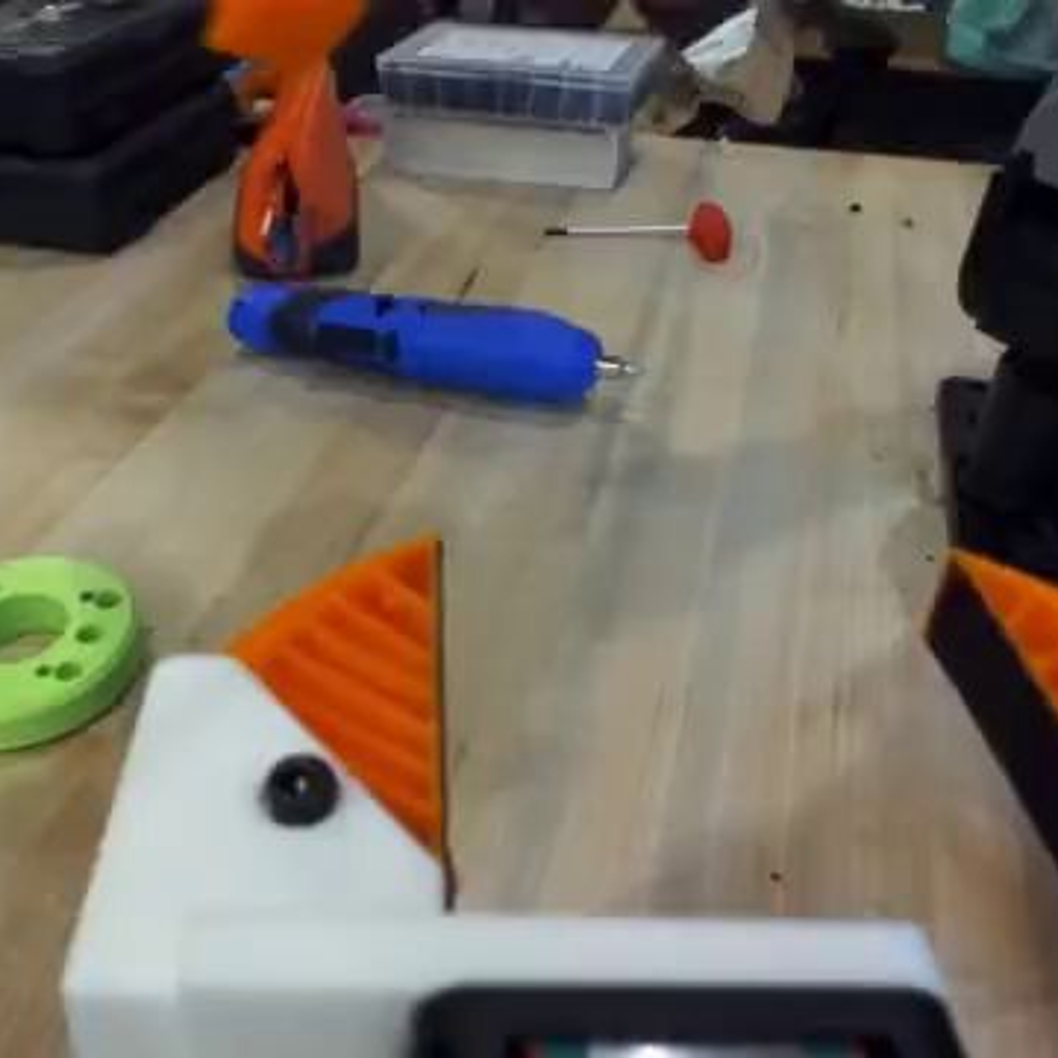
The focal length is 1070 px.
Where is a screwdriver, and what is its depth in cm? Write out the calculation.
Location: (509, 354)
Edges: (227, 318), (638, 369)
Size in pixels = √((638 - 227)² + (369 - 318)²) = 414 px
Physical size ≈ 22.6 cm
Distance from the camera = focal length · physical size / size in pixels = 1070 · 22.6 / 414 = 58.4 cm
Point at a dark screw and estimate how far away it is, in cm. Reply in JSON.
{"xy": [301, 783], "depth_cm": 13.3}
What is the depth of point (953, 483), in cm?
49.1
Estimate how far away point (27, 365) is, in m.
0.600
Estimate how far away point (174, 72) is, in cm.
77.6
